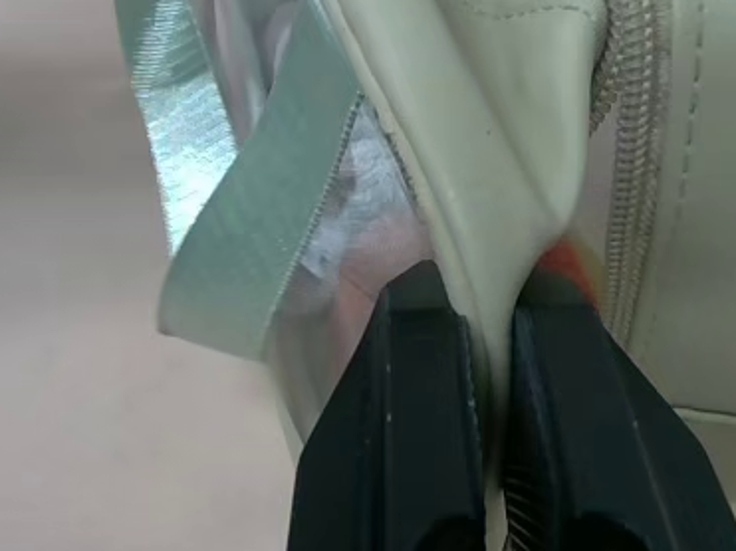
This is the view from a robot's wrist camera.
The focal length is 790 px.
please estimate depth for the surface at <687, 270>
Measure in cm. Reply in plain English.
It's roughly 10.5 cm from the lens.
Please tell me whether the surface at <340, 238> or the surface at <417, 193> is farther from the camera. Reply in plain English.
Probably the surface at <340, 238>.
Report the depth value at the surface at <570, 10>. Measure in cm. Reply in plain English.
Approximately 8.8 cm.
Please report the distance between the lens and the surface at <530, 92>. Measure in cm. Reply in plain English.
It's 9.0 cm away.
